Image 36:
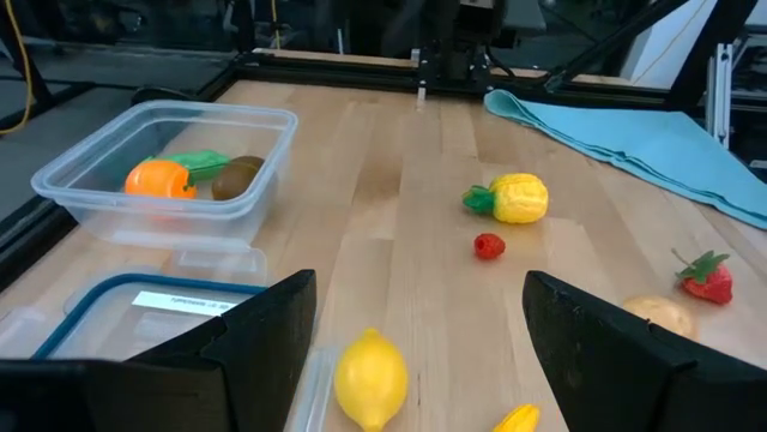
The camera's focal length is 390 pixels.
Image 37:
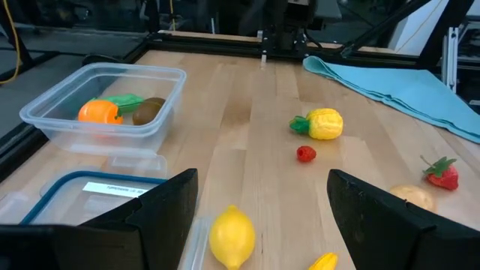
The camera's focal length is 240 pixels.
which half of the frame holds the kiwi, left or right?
left
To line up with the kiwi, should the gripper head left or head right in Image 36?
left
